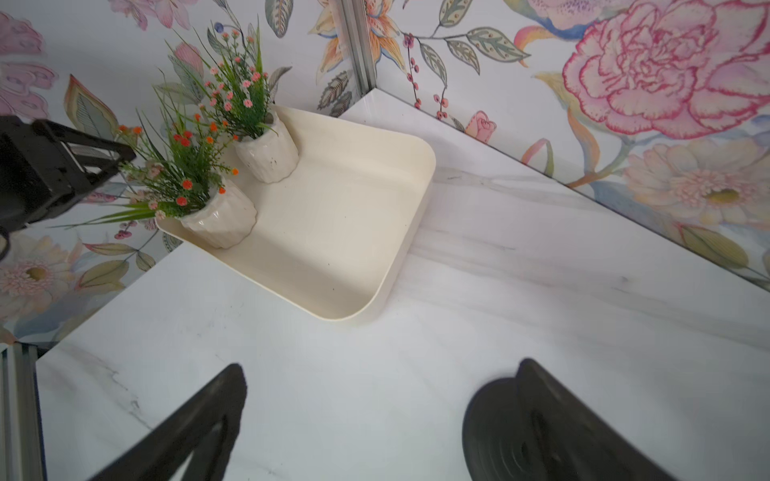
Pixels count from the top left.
[request] The black round disc at <500, 420> — how much sideways and how much up or down to line up?
(A) left 11.8 cm, then down 18.0 cm (B) left 11.8 cm, then up 18.0 cm (C) right 11.8 cm, then up 18.0 cm (D) right 11.8 cm, then down 18.0 cm
[reply] D
[request] how far is the cream storage box at <332, 215> off the gripper centerline, left or right?
(A) left 7.2 cm (B) right 7.2 cm
[reply] A
[request] If we only count the gripper's forward direction, how far is the cream storage box at <332, 215> from the fingertips?
(A) 21.0 cm (B) 50.2 cm (C) 32.4 cm
[reply] C
[request] What is the forward (approach-axis) distance from the jaw tips to the black round disc at <500, 420>?
(A) 6.3 cm (B) 9.3 cm
[reply] B
